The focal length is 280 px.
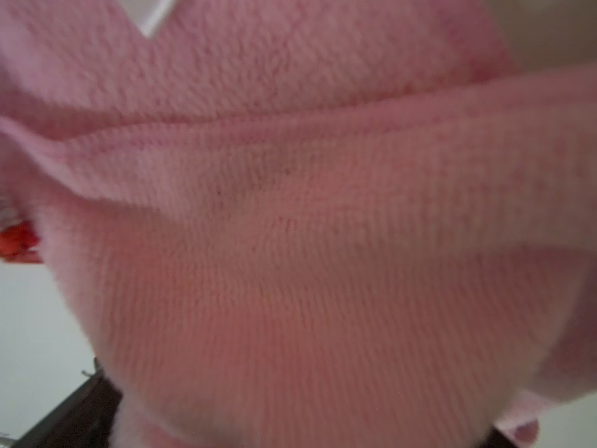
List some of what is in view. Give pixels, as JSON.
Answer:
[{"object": "cloth", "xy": [292, 240]}]

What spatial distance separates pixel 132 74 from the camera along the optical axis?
0.05m

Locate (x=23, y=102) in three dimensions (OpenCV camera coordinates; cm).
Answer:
(-5.2, -2.1, 4.6)

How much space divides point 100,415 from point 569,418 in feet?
0.66

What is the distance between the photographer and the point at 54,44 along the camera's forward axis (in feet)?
0.14

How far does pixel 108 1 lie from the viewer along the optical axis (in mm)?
45

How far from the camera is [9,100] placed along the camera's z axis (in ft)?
0.15

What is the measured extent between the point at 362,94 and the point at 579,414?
184 mm

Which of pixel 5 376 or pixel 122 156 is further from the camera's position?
pixel 5 376

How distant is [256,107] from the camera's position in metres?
0.05

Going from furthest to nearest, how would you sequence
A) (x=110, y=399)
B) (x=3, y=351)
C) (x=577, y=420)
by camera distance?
(x=577, y=420) > (x=3, y=351) > (x=110, y=399)

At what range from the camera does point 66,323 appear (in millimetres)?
101

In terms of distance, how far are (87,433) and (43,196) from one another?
5.6 centimetres

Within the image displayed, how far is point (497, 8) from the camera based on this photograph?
57mm

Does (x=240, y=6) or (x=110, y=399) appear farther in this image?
(x=110, y=399)

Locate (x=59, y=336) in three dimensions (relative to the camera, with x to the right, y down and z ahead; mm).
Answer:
(-100, 44, 104)

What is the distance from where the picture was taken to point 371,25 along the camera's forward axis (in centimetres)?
5.2
